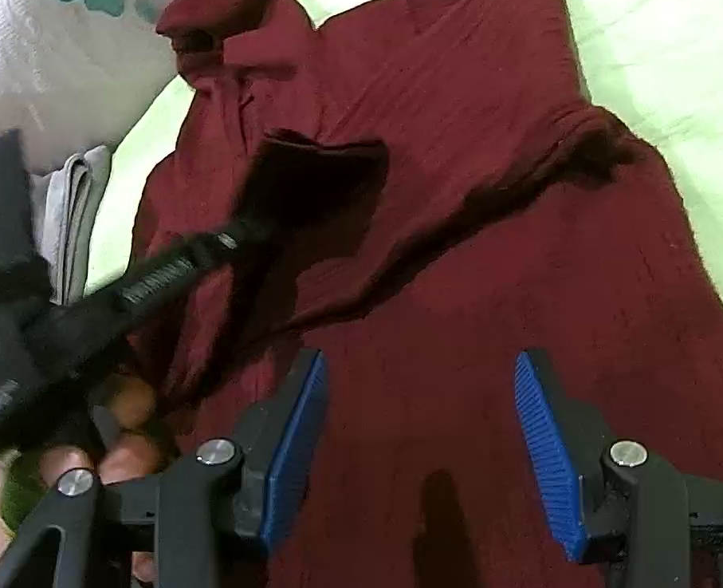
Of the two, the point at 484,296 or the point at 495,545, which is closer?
the point at 495,545

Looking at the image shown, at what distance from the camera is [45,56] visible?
521 millimetres

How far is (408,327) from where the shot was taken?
0.689 feet

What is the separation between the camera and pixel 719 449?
9.7 cm

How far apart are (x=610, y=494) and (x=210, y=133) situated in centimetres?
44.5

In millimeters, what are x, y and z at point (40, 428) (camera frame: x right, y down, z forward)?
(-113, 50, 141)

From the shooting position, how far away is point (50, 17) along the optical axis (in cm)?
46.9

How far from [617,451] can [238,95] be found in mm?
429

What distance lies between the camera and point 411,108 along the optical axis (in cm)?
26.4

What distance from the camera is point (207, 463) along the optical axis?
0.264ft

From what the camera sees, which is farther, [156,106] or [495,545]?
[156,106]

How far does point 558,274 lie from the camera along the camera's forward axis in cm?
15.9

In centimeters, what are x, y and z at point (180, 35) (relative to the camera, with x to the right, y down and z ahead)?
(-20.6, -27.1, 45.5)

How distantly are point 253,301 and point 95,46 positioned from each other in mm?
494

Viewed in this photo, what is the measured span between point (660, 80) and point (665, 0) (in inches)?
2.07

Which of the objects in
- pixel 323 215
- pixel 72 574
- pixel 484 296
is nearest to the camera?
pixel 72 574

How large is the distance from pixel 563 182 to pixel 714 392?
0.097 m

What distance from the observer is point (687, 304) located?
0.378 feet

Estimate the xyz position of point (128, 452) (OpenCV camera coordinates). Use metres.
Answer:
(-0.089, 0.062, 0.165)

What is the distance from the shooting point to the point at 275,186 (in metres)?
0.232

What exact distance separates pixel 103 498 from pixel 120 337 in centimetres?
9.4

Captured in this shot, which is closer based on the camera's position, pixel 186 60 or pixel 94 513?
pixel 94 513

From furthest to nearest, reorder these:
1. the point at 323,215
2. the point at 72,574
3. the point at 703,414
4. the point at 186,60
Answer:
the point at 186,60, the point at 323,215, the point at 703,414, the point at 72,574
